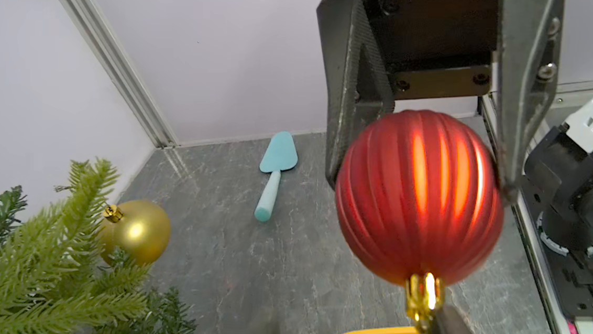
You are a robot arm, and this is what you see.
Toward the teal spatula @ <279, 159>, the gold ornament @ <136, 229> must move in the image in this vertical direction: up.
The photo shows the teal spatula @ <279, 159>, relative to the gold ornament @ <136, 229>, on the right.
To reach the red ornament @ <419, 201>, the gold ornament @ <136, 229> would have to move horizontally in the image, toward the right.
